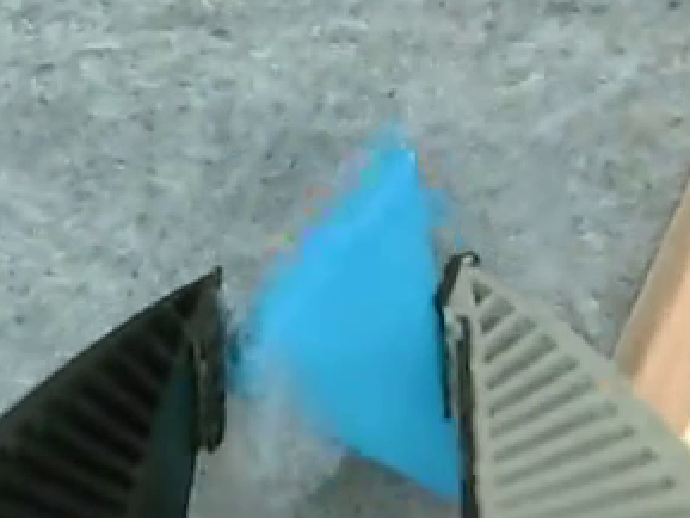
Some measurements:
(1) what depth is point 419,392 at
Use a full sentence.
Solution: Point 419,392 sits 13.7 cm from the camera.
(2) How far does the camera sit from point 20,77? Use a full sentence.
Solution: The camera is separated from point 20,77 by 13.0 cm.
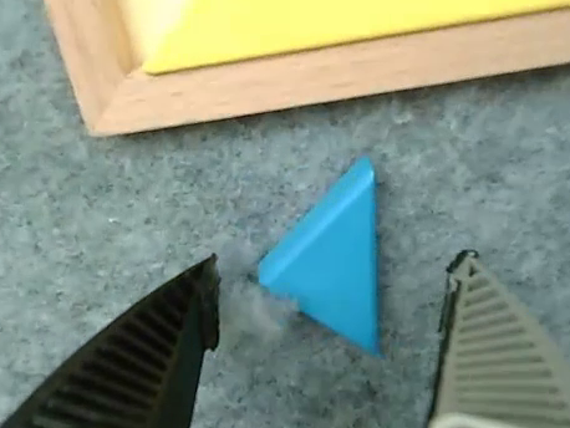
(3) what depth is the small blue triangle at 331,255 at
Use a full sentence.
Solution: The small blue triangle at 331,255 sits 11.5 cm from the camera.
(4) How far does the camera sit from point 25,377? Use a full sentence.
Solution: The camera is separated from point 25,377 by 13.8 cm.
